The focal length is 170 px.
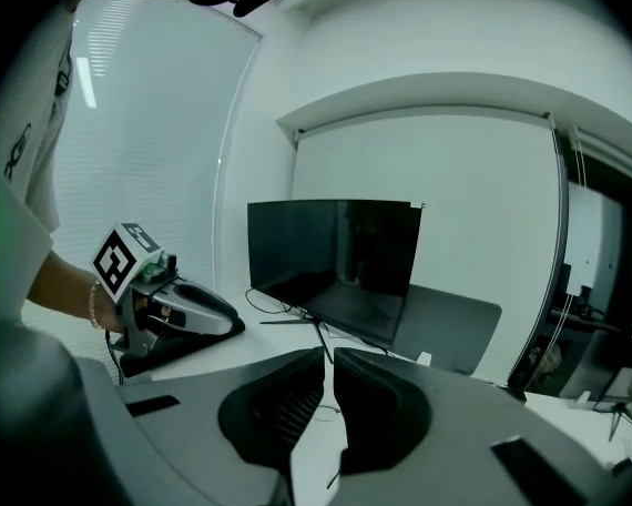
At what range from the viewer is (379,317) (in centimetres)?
40.2

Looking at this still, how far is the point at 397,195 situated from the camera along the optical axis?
0.64 m

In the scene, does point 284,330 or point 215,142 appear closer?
point 284,330

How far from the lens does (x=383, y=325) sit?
0.40 metres

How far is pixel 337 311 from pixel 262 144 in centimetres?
97.1

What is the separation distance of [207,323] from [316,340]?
0.46 meters

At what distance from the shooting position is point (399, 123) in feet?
1.96

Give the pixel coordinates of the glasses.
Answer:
(326, 412)

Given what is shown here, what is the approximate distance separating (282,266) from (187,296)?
39.0 centimetres

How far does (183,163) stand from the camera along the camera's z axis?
2.082 feet

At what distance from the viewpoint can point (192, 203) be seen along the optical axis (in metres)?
0.71

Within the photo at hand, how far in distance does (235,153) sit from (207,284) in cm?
70.6

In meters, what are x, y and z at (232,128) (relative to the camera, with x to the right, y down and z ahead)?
(-0.445, -0.658, 0.740)

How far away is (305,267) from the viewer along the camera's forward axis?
20.68 inches

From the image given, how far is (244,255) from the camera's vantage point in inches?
36.55

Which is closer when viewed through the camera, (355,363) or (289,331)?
(355,363)

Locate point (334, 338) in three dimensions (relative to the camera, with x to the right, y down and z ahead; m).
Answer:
(0.064, 0.310, 0.559)

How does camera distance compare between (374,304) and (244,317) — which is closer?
(374,304)
